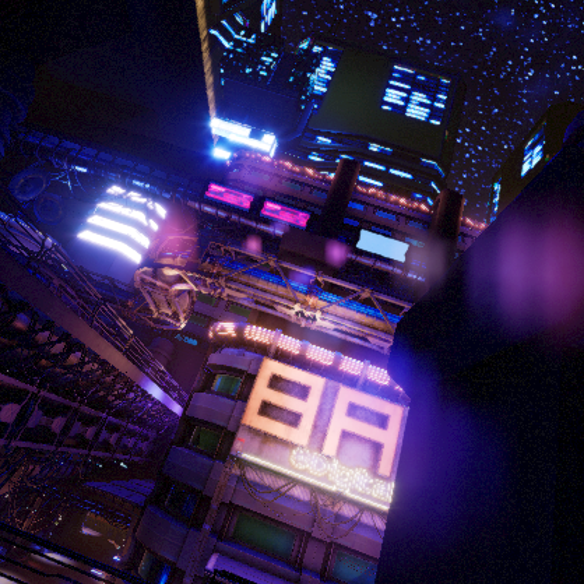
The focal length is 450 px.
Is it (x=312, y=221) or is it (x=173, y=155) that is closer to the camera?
(x=312, y=221)

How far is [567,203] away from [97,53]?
87.9m

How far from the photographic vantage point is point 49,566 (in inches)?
2125

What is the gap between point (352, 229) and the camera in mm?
57761

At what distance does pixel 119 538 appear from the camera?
3009 inches

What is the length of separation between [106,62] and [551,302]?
88012mm

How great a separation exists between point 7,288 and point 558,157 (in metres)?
13.8

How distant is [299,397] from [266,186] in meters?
47.7

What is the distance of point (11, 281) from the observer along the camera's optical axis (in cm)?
1260

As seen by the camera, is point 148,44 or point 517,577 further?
point 148,44

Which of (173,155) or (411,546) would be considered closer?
(411,546)

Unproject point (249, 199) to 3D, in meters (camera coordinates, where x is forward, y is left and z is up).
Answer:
(57.90, 5.68, 12.47)

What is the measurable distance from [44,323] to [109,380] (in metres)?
8.72

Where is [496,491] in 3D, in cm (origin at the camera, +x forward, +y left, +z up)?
(300, -130, -125)

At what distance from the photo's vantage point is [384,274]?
6211cm

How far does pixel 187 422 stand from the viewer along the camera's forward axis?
2717 centimetres

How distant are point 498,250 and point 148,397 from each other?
30884 millimetres

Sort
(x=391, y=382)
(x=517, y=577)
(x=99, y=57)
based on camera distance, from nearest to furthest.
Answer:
(x=517, y=577)
(x=391, y=382)
(x=99, y=57)

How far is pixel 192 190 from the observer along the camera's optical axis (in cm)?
5874

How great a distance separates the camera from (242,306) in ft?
195

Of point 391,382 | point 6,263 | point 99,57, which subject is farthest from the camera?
point 99,57

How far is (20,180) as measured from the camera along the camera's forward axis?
50821 mm

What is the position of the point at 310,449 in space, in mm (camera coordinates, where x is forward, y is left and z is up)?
(22553, -885, -7471)
